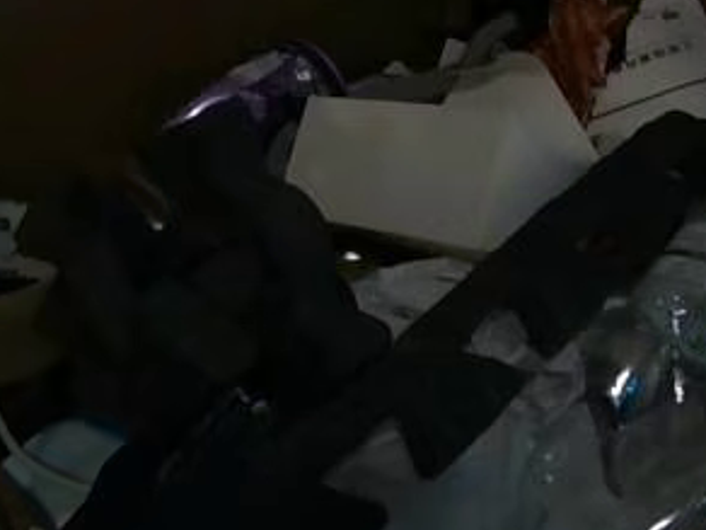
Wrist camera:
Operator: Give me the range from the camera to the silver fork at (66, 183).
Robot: not visible
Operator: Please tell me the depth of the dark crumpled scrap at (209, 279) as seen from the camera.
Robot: 0.266 m
